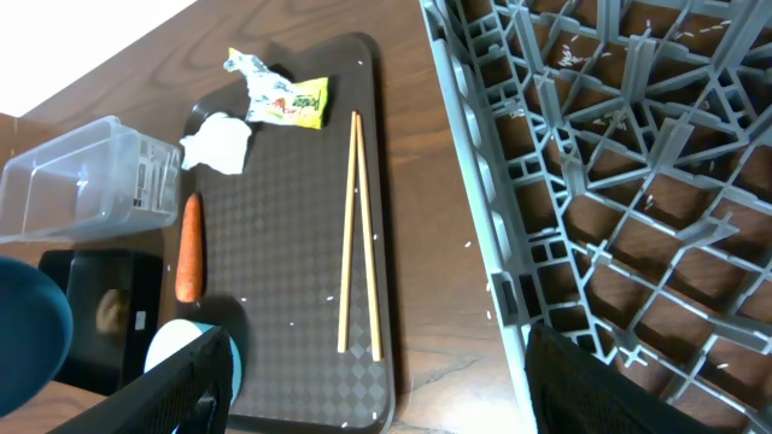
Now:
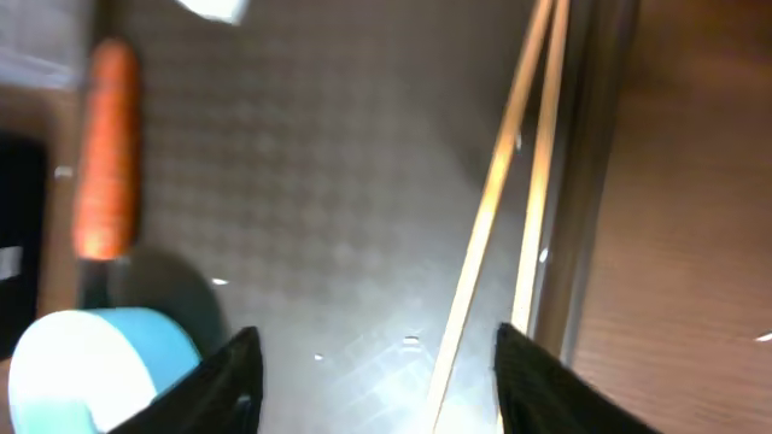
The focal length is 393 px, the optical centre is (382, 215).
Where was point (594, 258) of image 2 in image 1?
[395, 234]
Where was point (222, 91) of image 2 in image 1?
[239, 205]
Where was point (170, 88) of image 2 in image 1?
[217, 210]
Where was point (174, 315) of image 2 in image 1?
[223, 327]
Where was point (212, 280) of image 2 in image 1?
[241, 299]
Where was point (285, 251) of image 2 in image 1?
[272, 273]
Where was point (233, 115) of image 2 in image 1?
[245, 214]
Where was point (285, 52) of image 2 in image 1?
[264, 181]
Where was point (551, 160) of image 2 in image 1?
[369, 196]
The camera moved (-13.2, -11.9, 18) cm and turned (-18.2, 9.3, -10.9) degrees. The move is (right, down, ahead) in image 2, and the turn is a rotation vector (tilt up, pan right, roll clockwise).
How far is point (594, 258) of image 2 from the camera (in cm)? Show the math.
Same point in image 1: (395, 234)
Lens distortion: small
Without the rotation = (395, 234) rotated by (18.2, -9.3, 10.9) degrees = (338, 103)
Parallax in x = 338 − 594 = -256 px
Pixels from centre = 338 − 382 = -44 px
Depth = (focal length × move right − pixels from centre × move ahead) / parallax = (393 × (-13.2) − (-44) × 18) / (-256) = (-5187.6 − (-792)) / (-256) = -4395.6 / (-256) = 17.2 cm
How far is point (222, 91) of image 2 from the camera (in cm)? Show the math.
Same point in image 1: (239, 205)
Lens distortion: small
Without the rotation = (239, 205) rotated by (18.2, -9.3, 10.9) degrees = (165, 30)
Parallax in y = 30 − 91 = -61 px
Pixels from centre = 30 − 215 = -185 px
Depth = (focal length × move down − pixels from centre × move ahead) / parallax = (393 × (-11.9) − (-185) × 18) / (-61) = (-4676.7 − (-3330)) / (-61) = -1346.7 / (-61) = 22.1 cm
